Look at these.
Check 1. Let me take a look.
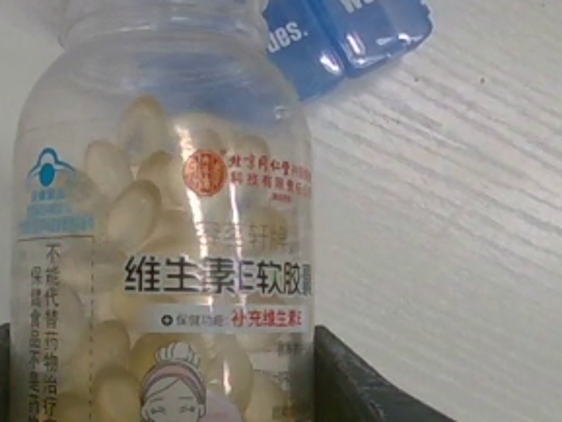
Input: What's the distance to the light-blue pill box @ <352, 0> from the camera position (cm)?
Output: 23.2 cm
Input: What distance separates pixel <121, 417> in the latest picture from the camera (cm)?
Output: 10.1 cm
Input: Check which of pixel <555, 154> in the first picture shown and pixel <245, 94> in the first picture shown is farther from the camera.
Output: pixel <555, 154> in the first picture shown
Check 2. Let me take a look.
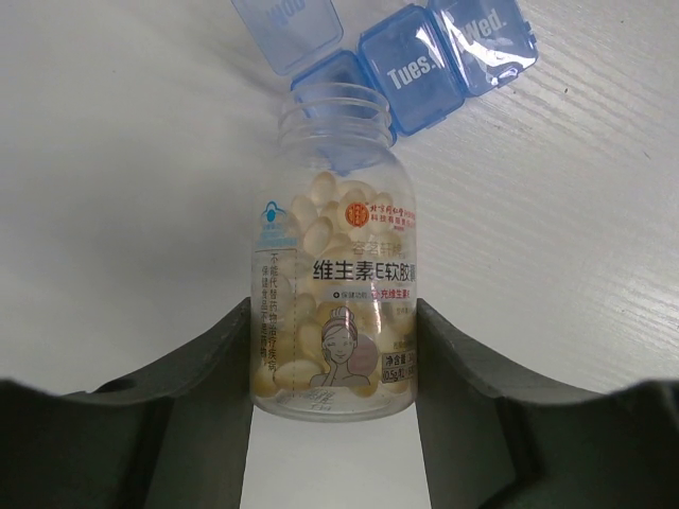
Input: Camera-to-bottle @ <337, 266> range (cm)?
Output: 10.7 cm
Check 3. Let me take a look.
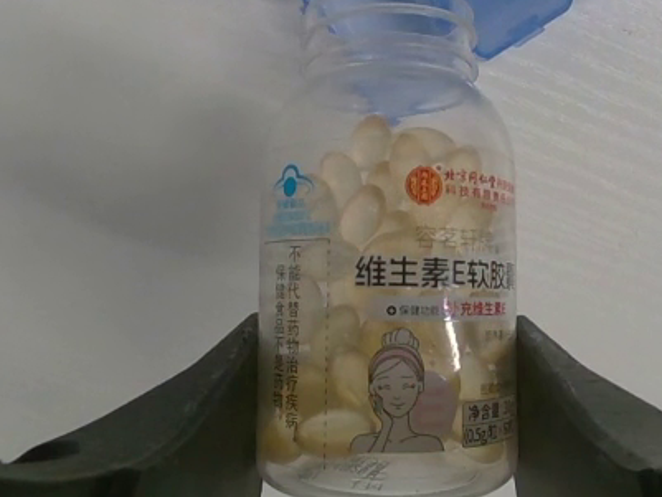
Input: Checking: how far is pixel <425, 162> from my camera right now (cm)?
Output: 10.9 cm
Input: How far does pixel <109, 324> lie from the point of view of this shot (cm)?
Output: 21.1 cm
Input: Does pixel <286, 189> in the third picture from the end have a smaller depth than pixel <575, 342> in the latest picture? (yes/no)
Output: yes
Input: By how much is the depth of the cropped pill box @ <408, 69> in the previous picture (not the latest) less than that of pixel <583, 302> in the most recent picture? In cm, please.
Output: 4.5 cm
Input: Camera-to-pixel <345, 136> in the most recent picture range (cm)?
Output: 11.2 cm
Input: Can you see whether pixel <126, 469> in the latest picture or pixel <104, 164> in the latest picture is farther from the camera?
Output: pixel <104, 164> in the latest picture
